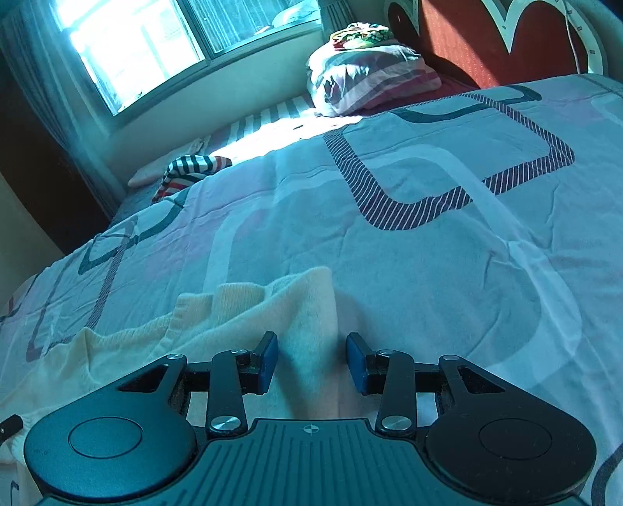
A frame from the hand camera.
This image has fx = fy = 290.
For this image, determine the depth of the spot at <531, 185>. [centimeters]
18.4 cm.
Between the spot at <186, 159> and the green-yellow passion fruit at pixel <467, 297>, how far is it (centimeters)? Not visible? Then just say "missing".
missing
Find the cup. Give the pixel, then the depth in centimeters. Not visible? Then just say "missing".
missing
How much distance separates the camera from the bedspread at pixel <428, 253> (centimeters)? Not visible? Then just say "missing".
18.3 cm.
